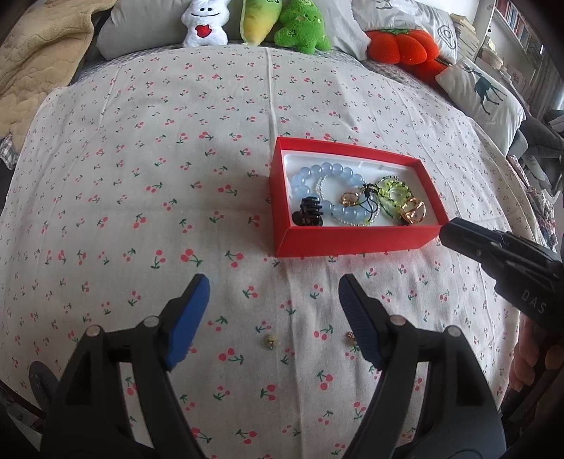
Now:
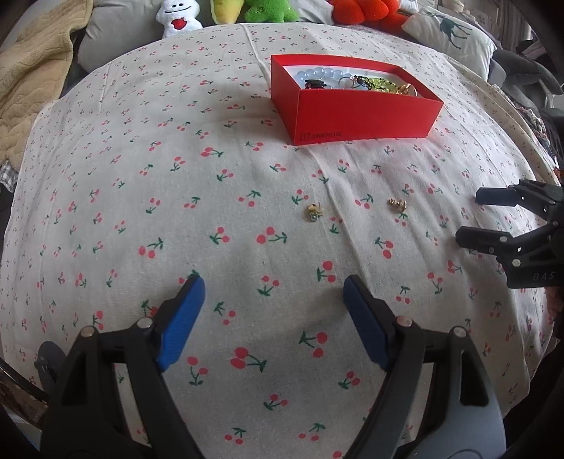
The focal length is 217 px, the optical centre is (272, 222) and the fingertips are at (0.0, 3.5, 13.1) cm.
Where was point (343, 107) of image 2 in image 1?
[332, 239]
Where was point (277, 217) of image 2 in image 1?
[239, 341]
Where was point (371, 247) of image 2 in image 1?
[312, 379]
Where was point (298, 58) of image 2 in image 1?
[307, 144]
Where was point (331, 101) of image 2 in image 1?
[319, 235]
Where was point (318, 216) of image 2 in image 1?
[274, 347]
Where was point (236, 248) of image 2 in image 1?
[201, 359]
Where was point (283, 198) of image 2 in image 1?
[247, 326]
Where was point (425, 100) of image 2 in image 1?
[426, 227]
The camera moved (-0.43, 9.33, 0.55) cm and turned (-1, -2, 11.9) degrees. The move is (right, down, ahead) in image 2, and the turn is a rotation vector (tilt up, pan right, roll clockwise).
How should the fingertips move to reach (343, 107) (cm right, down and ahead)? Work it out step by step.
In image 1: (332, 239)
Lens distortion: too large to triangulate
Estimated depth ≈ 15.3 cm
Right of the camera ≈ 5.8 cm
Down from the camera ≈ -9.3 cm
From the fingertips = (right, down, depth) − fingertips = (5.8, -9.3, 15.3) − (0.0, 3.5, 13.1) = (5.8, -12.8, 2.2) cm
Between the fingers? no
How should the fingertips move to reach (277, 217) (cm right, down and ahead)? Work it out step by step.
In image 1: (239, 341)
Lens distortion: too large to triangulate
Estimated depth ≈ 13.9 cm
Right of the camera = (x − centre x) × depth ÷ focal length = (277 − 272) × 13.9 ÷ 217 = 0.3 cm
Down from the camera = (y − centre y) × depth ÷ focal length = (217 − 222) × 13.9 ÷ 217 = -0.3 cm
From the fingertips = (right, down, depth) − fingertips = (0.3, -0.3, 13.9) − (0.0, 3.5, 13.1) = (0.3, -3.8, 0.8) cm
Between the fingers? no
